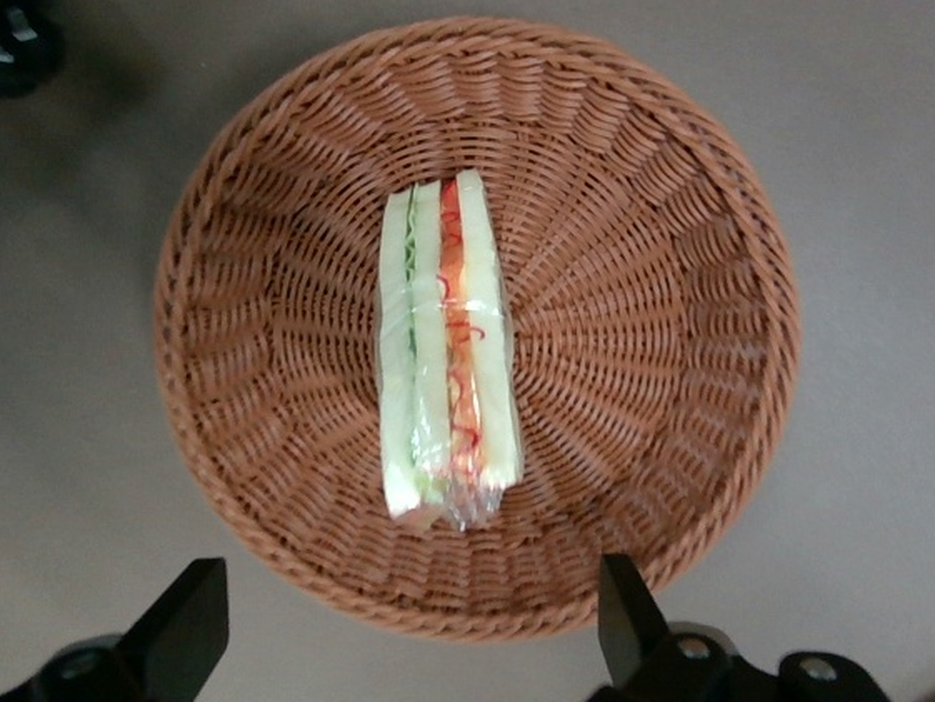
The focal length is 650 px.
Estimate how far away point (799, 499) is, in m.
0.37
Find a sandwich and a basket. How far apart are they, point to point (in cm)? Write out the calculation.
Sandwich: pixel (447, 354), depth ≈ 24.6 cm
Basket: pixel (667, 320), depth ≈ 33.0 cm
Offset across the image ≈ 10.5 cm
Depth offset = 33.0 - 24.6 = 8.4 cm
Distance = √(offset across the image² + depth offset²) = √(10.5² + 8.4²) = 13.4 cm
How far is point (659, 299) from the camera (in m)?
0.33
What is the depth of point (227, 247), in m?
0.30
